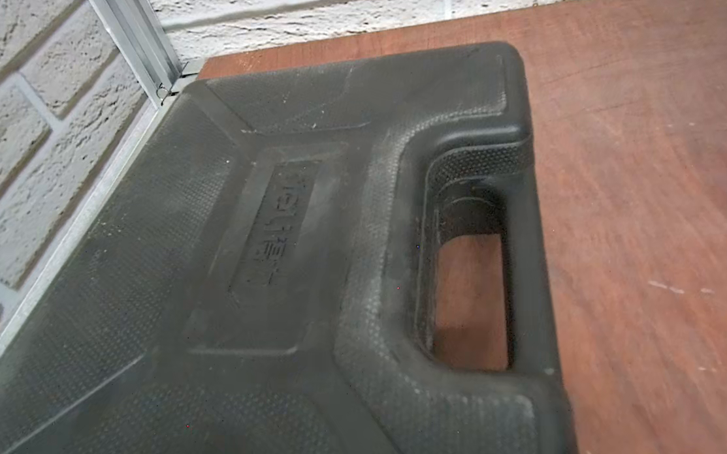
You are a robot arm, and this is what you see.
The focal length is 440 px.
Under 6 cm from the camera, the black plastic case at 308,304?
no

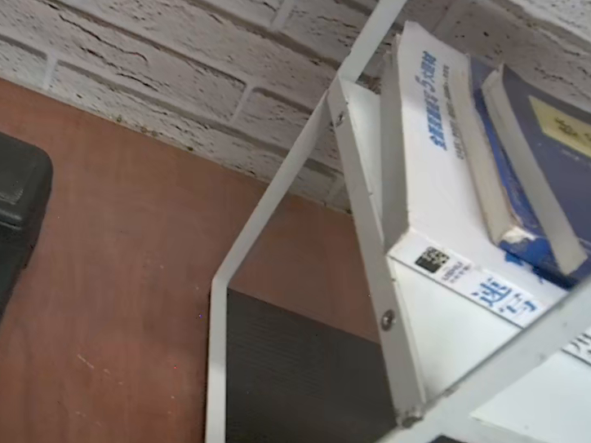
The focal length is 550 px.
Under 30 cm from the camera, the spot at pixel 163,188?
no

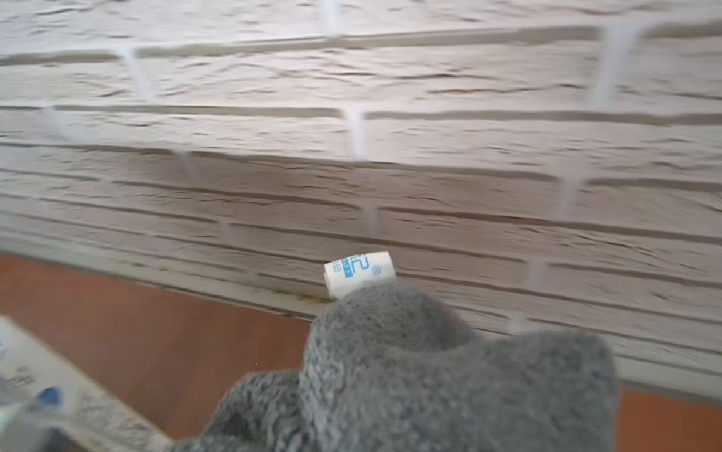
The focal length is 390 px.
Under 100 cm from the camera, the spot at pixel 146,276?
yes

